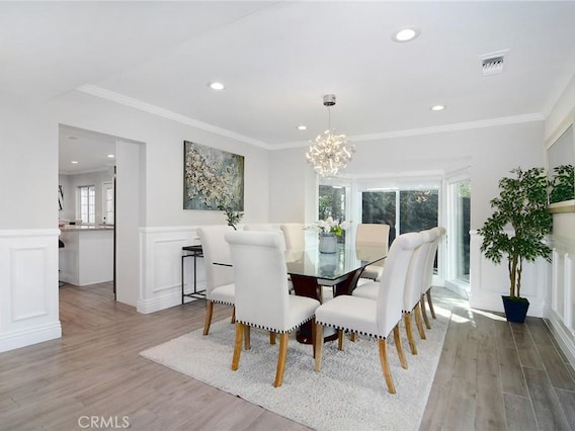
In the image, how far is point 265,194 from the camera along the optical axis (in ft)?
19.1

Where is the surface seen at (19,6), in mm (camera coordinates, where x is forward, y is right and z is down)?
(1619, -1358, -1059)

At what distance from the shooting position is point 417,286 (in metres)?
2.84

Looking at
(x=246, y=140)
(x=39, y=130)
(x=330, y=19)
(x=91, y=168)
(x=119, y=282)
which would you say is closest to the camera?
(x=330, y=19)

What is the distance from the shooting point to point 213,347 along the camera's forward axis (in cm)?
281

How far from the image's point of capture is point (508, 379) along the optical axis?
92.7 inches

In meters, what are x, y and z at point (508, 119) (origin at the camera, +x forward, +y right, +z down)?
(4.07, 2.75, -1.19)

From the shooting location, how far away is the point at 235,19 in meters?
1.72

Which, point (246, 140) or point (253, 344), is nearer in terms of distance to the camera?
point (253, 344)

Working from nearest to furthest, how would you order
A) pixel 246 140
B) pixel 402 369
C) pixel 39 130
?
pixel 402 369 < pixel 39 130 < pixel 246 140

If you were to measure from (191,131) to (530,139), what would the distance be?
14.1 ft

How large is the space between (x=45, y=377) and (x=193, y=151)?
2952mm

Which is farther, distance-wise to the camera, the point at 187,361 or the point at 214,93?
the point at 214,93

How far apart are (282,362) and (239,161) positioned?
3.59 m

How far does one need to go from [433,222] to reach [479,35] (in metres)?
3.62

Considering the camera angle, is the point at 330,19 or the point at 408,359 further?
the point at 408,359

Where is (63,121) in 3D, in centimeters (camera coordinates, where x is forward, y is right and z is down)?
(306, -215, -90)

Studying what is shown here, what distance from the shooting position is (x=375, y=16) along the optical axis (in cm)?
201

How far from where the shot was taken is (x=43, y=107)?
9.58 ft

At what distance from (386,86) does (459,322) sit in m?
2.65

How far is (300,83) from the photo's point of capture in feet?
10.1

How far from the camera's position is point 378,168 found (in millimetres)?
5203

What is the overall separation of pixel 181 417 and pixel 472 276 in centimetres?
389
